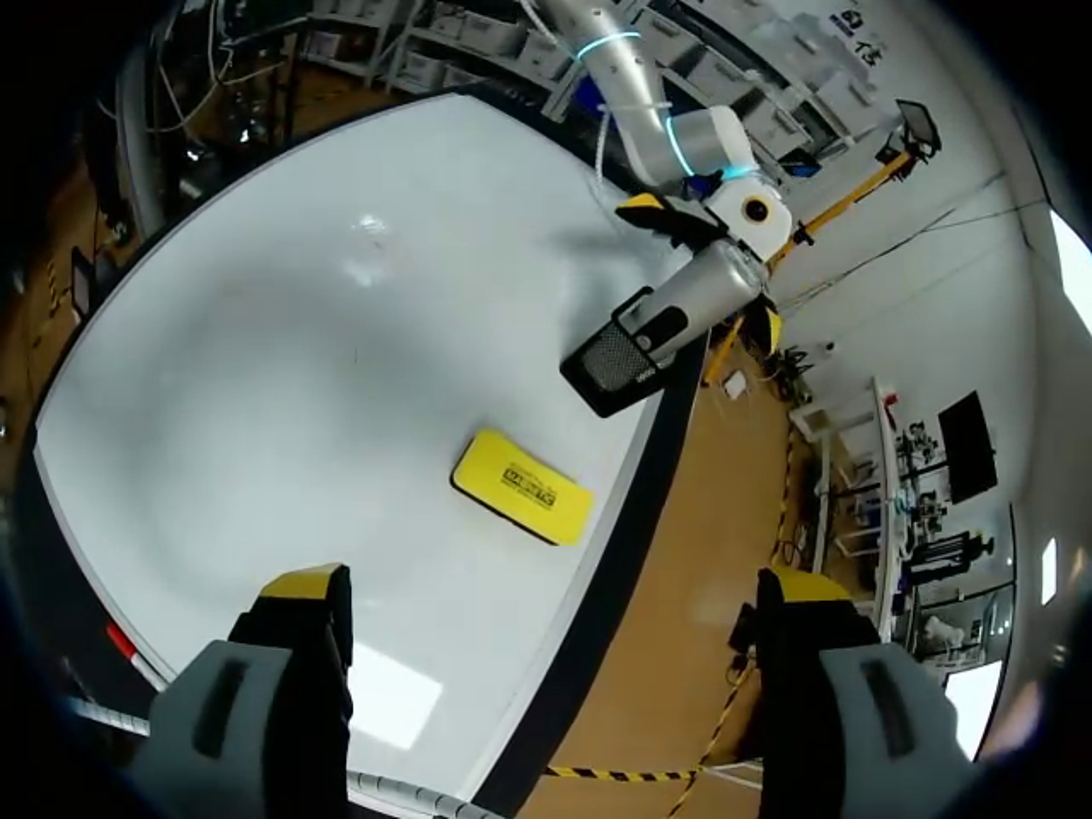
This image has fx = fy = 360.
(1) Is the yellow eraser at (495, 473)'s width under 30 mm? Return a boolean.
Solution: False
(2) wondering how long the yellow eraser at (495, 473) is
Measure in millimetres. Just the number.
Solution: 111
